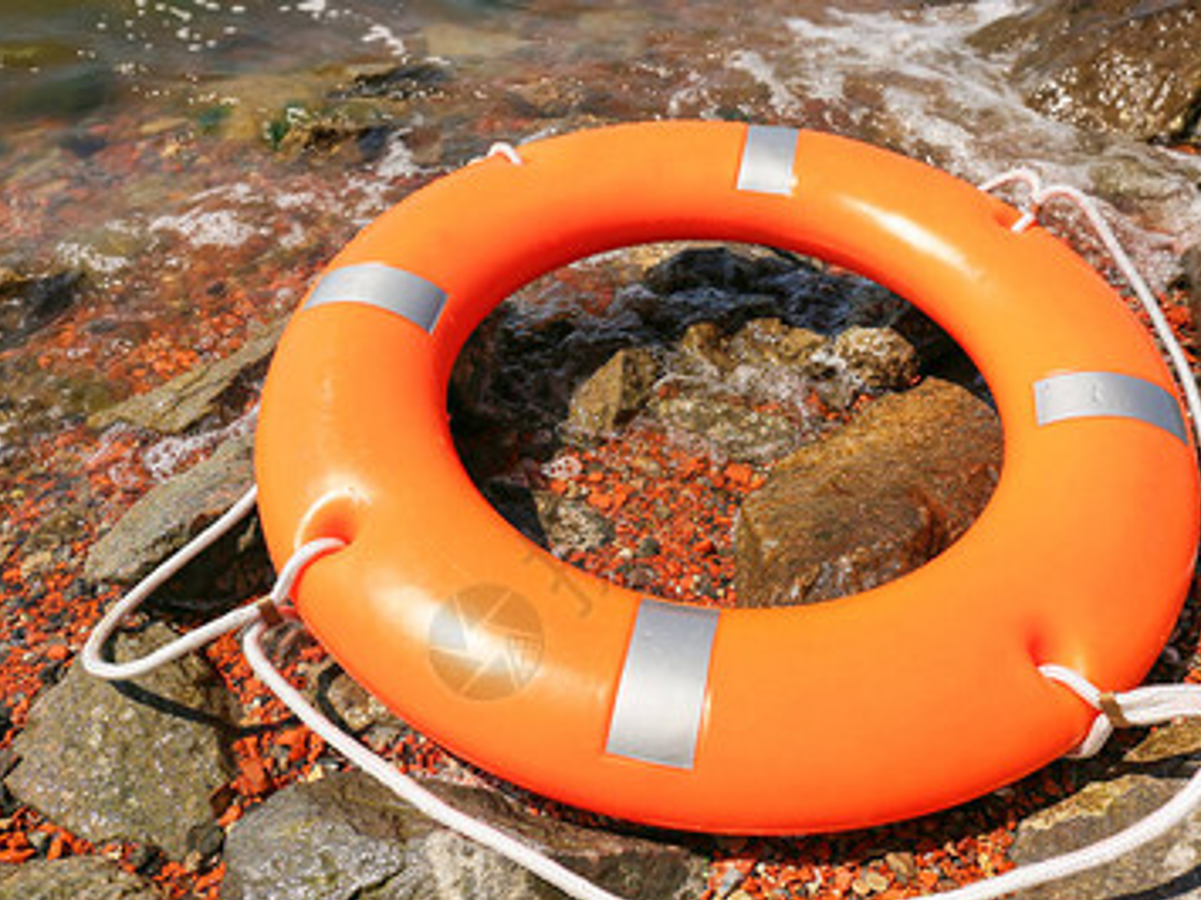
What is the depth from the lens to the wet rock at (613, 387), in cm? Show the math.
Edges: (569, 432), (655, 356)
Physical span parallel to the image plane ≈ 34.3 cm
Apparent span = √((655 − 569)² + (432 − 356)²) = 115 px
Focal length ≈ 980 px
Depth = focal length × physical span ÷ apparent span = 980 × 34.3 ÷ 115 = 292.3 cm
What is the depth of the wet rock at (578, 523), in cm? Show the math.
Edges: (538, 524), (612, 525)
Physical span parallel to the image plane ≈ 19.5 cm
Apparent span = √((612 − 538)² + (525 − 524)²) = 74 px
Depth = focal length × physical span ÷ apparent span = 980 × 19.5 ÷ 74 = 258.2 cm
